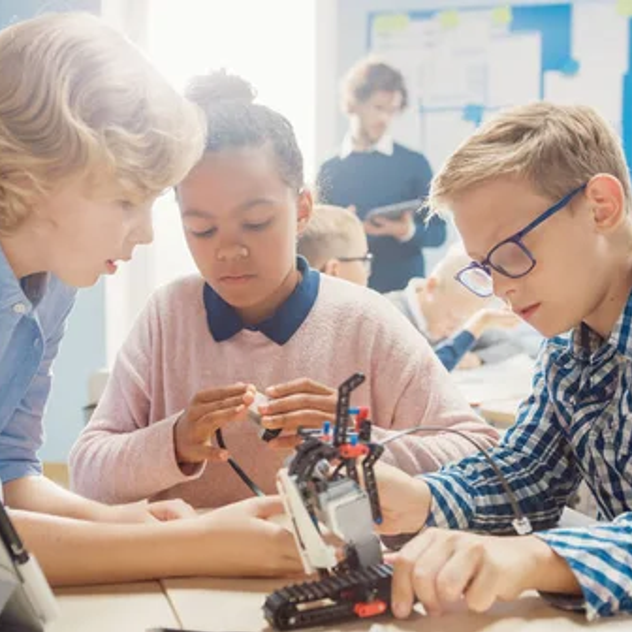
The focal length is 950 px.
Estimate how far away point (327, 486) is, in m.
0.93
